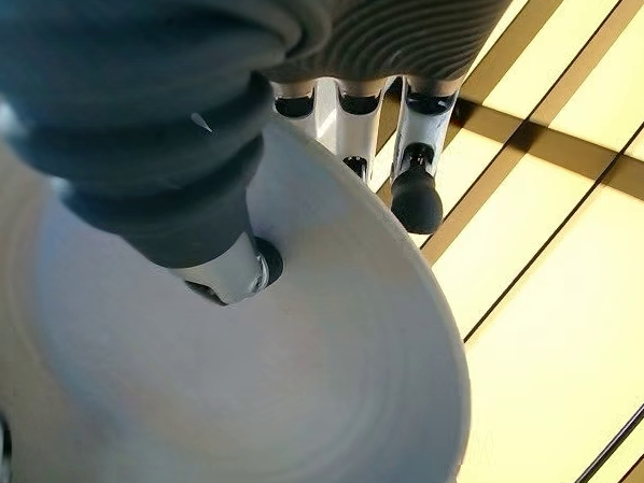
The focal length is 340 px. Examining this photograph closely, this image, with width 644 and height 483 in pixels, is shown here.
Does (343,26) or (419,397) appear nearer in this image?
(343,26)

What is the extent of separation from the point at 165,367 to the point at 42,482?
7.8 cm

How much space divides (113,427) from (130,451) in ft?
0.056

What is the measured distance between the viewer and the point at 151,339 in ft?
0.509

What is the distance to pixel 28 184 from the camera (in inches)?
5.29

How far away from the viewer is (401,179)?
0.521 feet

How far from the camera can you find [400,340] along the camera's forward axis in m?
0.121

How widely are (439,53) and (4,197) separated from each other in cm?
16.7

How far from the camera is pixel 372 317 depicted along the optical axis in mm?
125

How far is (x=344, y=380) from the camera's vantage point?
0.147m

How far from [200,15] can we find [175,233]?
3.8cm

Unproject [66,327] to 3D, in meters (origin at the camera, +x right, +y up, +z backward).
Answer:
(-0.112, -0.038, -0.143)

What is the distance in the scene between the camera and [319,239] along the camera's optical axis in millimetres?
117

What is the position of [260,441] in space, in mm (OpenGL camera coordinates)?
(-31, -100, -164)

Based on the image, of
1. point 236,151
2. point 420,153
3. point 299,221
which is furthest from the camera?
point 420,153

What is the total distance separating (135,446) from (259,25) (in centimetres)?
19.9

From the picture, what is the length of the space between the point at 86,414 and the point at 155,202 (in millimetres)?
150

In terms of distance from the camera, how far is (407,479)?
139mm

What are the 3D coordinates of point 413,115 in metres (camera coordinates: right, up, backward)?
(0.039, 0.054, -0.151)

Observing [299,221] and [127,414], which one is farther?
[127,414]

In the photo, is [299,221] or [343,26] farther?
[299,221]

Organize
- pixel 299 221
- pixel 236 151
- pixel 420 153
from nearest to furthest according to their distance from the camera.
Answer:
1. pixel 236 151
2. pixel 299 221
3. pixel 420 153

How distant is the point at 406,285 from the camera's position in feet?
0.352
